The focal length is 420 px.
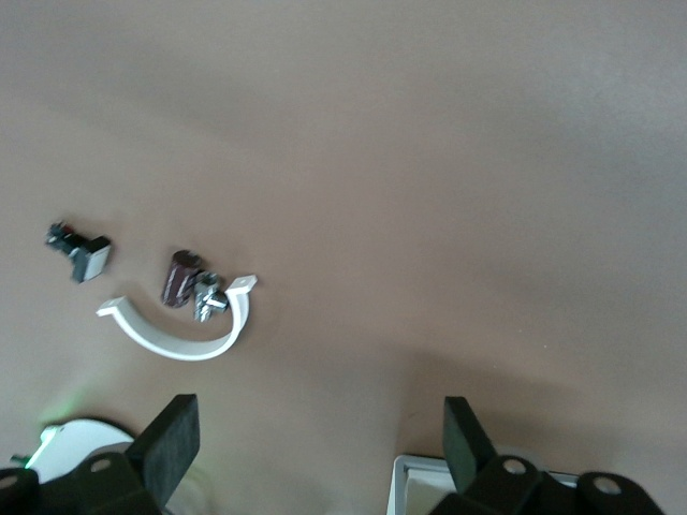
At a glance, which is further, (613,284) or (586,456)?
(586,456)

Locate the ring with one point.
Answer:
(174, 341)

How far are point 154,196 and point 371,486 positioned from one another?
50.7 cm

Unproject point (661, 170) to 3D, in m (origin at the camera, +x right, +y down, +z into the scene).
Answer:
(0.264, -0.077, 0.346)

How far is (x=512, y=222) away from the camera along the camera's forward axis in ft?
1.27

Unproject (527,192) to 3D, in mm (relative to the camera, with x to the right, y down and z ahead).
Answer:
(161, -62, 370)

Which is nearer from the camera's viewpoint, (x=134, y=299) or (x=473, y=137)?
(x=473, y=137)

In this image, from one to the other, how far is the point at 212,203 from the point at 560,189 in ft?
1.07

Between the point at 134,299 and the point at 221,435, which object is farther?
the point at 221,435

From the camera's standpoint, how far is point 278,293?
0.46 m

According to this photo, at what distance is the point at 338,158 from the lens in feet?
1.23

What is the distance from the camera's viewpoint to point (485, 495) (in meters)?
0.09

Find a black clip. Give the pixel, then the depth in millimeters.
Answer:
(78, 249), 433 millimeters

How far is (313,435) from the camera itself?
22.67 inches

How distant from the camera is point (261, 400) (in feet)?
1.81

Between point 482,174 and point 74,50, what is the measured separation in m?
0.37

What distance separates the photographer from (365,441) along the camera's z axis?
0.57 meters

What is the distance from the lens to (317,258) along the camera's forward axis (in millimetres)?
431

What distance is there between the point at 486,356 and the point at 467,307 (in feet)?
0.24
